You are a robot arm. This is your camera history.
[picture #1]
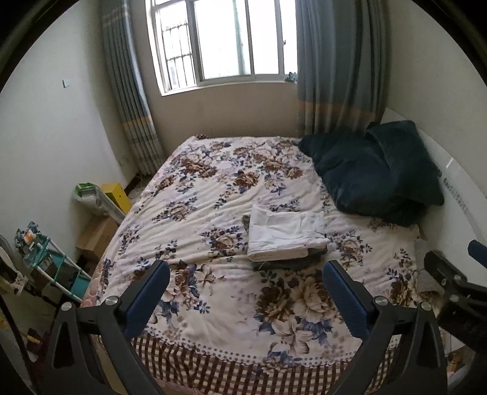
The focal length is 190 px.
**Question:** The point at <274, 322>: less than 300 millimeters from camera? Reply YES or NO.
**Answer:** NO

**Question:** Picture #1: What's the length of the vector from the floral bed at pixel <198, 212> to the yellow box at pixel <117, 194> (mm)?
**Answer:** 1184 millimeters

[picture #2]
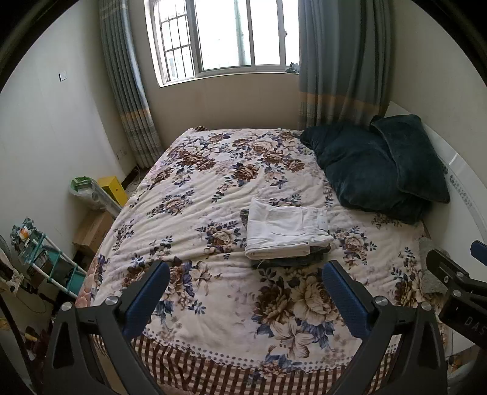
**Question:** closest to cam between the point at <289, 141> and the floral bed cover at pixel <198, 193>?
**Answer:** the floral bed cover at pixel <198, 193>

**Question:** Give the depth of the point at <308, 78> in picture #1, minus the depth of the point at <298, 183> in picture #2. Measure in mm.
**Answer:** 229 millimeters

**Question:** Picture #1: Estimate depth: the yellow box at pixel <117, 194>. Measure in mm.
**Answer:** 1547 millimeters

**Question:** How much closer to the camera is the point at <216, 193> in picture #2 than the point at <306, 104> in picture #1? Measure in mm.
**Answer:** 434 millimeters

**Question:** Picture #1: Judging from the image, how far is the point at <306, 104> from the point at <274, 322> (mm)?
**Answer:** 1674 millimeters

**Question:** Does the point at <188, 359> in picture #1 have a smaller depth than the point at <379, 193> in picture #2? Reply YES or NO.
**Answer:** YES

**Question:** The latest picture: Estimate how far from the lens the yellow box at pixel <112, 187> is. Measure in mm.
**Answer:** 1475 millimeters

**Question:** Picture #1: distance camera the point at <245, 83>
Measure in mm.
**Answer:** 1482 millimeters

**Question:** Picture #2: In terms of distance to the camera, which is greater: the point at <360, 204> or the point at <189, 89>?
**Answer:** the point at <189, 89>

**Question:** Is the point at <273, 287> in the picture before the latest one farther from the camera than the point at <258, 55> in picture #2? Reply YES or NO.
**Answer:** NO

